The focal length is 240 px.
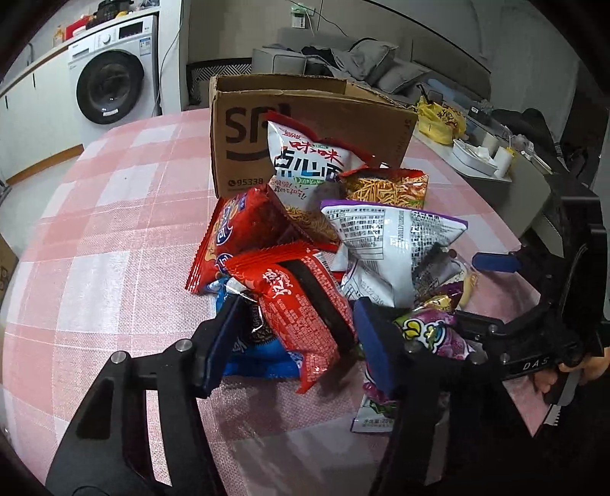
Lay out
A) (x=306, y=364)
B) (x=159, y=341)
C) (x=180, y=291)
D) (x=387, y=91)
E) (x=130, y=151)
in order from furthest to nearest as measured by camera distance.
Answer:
1. (x=387, y=91)
2. (x=130, y=151)
3. (x=180, y=291)
4. (x=159, y=341)
5. (x=306, y=364)

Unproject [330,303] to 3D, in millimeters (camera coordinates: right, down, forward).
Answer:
(19, 38, 135)

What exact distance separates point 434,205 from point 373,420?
31.8 cm

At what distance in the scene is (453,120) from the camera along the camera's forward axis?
0.911 metres

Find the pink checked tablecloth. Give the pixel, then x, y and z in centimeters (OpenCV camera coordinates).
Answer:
(114, 237), at (-21.2, -0.2, 21.1)

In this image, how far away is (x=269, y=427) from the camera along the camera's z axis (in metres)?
0.122

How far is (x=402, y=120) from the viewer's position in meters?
0.236

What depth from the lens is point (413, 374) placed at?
0.190 feet

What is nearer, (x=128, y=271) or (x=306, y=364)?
(x=306, y=364)

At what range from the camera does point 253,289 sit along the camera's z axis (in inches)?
5.43

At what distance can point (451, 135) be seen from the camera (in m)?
0.882

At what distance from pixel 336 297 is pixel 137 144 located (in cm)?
46.4

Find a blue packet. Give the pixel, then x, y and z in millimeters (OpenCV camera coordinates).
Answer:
(263, 359), at (-23, 80, 140)

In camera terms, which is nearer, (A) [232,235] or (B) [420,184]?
(A) [232,235]

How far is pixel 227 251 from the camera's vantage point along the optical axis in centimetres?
16.8

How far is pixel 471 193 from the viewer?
39.4 centimetres

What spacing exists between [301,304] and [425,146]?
1.901ft

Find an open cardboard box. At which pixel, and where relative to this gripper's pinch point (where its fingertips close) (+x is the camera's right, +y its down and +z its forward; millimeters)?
(356,124), offset (64, -159, 97)

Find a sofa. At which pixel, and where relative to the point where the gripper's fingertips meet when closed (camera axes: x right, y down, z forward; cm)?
[366,73], offset (57.0, -140.5, 140.0)

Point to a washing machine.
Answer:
(111,84)

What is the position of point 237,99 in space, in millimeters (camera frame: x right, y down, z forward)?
(-53, -123, 177)

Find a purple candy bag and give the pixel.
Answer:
[431,336]

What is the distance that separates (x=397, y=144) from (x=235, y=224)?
0.226 m
